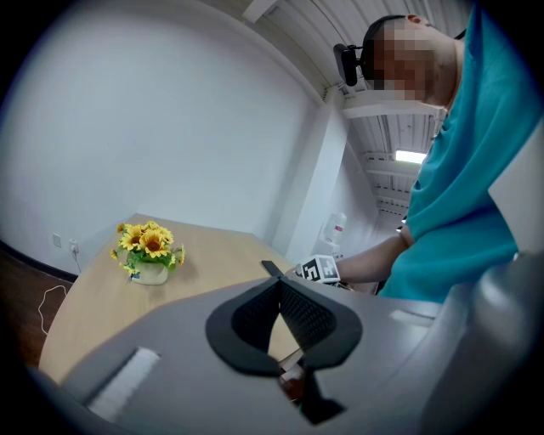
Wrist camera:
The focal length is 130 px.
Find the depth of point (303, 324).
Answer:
The camera is 0.2 feet from point (303, 324).
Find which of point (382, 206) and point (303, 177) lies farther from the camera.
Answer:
That would be point (382, 206).
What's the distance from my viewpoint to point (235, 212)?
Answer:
Looks like 3.7 feet.
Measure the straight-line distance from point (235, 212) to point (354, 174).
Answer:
Straight line: 9.2 feet.
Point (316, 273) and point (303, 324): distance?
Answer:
approx 0.7 feet
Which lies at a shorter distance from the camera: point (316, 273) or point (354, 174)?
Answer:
Pretty sure it's point (316, 273).
